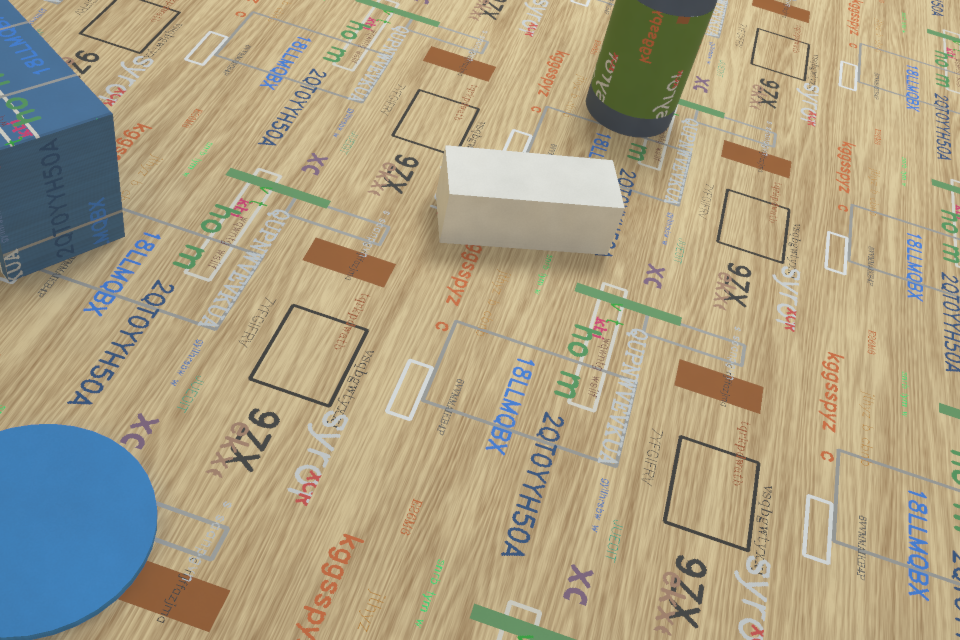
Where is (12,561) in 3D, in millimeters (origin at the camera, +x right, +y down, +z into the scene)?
(-182, 94, 411)

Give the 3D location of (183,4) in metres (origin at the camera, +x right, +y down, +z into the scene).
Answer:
(-0.192, -0.205, 0.684)

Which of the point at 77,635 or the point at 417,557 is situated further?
the point at 417,557

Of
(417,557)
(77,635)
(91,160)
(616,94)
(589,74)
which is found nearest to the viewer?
(77,635)

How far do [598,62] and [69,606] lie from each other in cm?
44.3

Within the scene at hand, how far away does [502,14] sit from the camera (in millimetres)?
744

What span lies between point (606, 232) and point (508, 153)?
0.228 ft

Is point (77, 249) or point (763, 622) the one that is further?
point (77, 249)

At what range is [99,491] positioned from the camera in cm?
43.7

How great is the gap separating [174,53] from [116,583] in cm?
35.9

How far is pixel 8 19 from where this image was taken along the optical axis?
0.51 meters

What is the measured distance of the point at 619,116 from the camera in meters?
0.67

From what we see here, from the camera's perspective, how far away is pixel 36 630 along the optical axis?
395 mm

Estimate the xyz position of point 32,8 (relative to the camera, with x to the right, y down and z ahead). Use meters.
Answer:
(-0.277, -0.193, 0.653)

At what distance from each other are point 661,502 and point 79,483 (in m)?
0.26

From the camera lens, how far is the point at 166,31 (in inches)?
26.05

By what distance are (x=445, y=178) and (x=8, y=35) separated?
0.739ft

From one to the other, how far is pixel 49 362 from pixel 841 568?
37.3cm

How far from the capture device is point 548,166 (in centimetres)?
58.2

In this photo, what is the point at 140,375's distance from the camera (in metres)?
0.48

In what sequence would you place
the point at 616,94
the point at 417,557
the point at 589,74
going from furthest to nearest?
the point at 589,74
the point at 616,94
the point at 417,557

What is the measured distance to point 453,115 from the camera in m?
0.66

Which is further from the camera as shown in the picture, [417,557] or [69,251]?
[69,251]
